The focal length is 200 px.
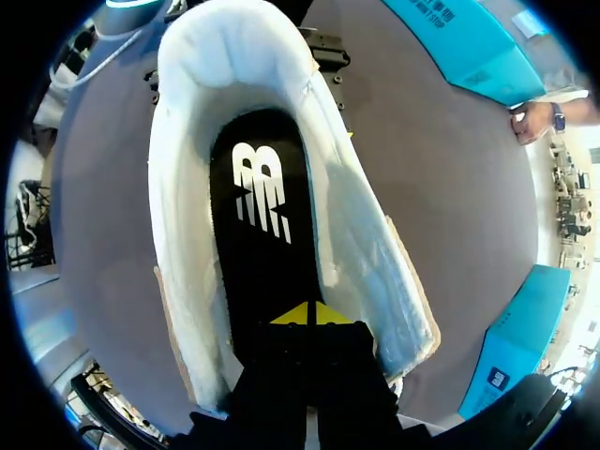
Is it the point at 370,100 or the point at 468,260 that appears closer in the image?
the point at 370,100

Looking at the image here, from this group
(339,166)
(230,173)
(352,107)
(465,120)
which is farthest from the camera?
(465,120)

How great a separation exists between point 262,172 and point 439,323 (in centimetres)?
24.4

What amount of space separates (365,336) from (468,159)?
0.24 meters

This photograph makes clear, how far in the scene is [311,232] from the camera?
108 millimetres

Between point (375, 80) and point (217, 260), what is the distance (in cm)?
21.6

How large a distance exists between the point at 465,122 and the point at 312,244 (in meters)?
0.27

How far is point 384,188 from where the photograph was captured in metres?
0.16

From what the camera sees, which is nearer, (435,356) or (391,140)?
(391,140)

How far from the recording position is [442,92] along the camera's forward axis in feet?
0.56

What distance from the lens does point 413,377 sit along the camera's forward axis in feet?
0.61

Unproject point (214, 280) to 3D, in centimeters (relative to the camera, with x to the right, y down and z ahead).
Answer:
(-5.6, 2.8, 9.9)

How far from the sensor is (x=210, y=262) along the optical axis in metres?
0.10

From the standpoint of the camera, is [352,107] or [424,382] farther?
[424,382]

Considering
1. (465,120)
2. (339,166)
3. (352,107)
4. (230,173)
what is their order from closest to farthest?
1. (339,166)
2. (230,173)
3. (352,107)
4. (465,120)

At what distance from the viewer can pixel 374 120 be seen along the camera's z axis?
0.15m

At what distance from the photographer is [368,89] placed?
6.01 inches

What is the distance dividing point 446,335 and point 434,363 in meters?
0.05

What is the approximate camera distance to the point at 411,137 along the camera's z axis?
0.533 feet

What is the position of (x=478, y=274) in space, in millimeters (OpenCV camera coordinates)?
(223, 59, 192)

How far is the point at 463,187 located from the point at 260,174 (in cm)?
22.0

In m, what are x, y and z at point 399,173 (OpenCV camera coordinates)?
(0.078, -0.051, 0.162)

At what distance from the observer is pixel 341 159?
0.07m
